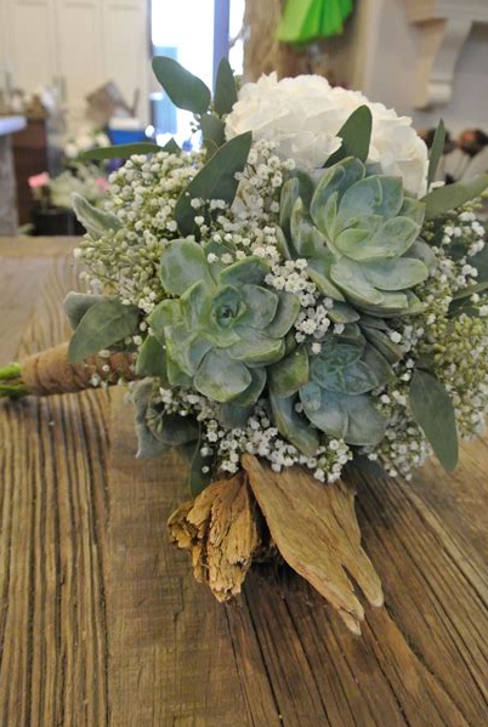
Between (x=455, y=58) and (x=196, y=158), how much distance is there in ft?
6.17

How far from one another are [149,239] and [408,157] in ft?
0.73

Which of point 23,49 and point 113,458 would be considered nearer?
point 113,458

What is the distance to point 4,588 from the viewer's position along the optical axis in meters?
0.53

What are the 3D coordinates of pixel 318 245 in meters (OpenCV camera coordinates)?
(0.05, -0.09, 0.50)

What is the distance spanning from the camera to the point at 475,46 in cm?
227

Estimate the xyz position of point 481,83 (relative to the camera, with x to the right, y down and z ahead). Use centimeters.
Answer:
(81, -96, 232)

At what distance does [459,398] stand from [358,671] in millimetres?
232

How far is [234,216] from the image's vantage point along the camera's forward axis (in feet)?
1.84

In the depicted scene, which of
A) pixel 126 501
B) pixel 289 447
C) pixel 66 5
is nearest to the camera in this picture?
pixel 289 447

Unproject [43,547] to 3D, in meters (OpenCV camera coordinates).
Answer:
(-0.17, 0.16, 0.58)

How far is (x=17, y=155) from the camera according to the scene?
16.0ft

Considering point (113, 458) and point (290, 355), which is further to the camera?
point (113, 458)

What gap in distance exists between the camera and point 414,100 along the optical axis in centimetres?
227

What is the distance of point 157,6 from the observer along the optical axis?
18.9 feet

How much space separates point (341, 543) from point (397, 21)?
7.03 feet

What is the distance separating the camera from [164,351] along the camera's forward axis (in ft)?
1.70

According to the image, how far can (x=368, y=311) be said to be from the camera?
1.67 feet

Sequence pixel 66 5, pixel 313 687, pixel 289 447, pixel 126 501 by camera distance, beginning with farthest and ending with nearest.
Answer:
pixel 66 5 > pixel 126 501 > pixel 289 447 > pixel 313 687

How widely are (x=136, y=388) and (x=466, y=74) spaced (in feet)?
6.99

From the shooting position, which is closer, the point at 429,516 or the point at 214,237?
the point at 214,237

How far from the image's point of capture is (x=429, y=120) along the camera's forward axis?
2318mm

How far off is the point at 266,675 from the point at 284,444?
0.56 feet
